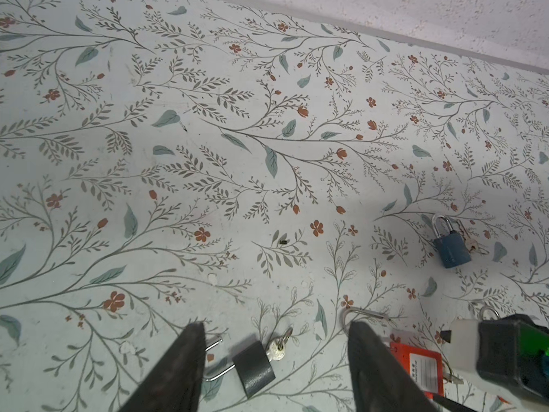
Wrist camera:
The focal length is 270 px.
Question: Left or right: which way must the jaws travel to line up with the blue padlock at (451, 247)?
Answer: Right.

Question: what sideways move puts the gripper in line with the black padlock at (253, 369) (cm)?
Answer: Left: 1.8 cm.

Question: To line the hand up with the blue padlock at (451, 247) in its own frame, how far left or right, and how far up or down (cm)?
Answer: Right: 21.8 cm; down: 13.1 cm.

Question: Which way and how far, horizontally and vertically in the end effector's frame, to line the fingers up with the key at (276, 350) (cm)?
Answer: Right: 0.2 cm; down: 16.1 cm.

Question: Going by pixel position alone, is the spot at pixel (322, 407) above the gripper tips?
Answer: No.

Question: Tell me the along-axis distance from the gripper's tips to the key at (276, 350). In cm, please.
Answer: 10.1 cm.

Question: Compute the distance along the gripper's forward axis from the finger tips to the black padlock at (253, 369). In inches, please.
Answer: 3.3 in.

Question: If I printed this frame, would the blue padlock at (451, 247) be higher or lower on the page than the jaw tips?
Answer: Higher.

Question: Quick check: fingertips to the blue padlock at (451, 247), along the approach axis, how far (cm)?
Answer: 20.1 cm.

